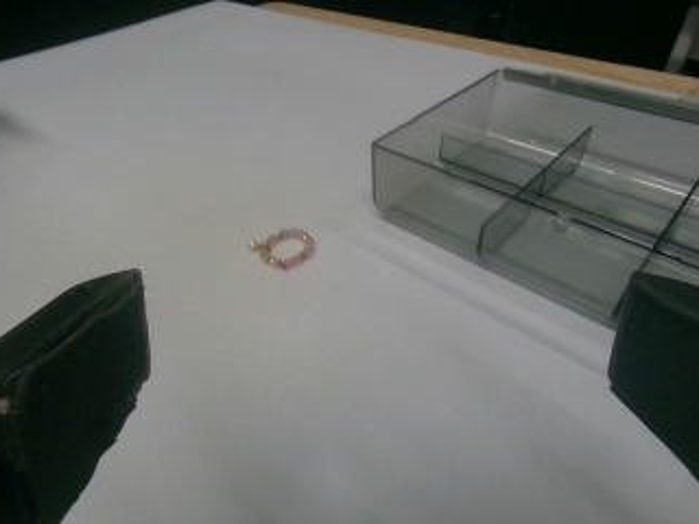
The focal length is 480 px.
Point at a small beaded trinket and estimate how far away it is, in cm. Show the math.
Pixel: (289, 234)
Endpoints: (263, 258), (314, 238)
Apparent size = √((314 - 263)² + (258 - 238)²) = 55 px
True size ≈ 2.8 cm
Distance = focal length × true size / apparent size = 480 × 2.8 / 55 = 24.4 cm
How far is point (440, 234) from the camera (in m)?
0.227
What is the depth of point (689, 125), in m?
0.236
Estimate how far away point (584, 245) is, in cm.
17.4
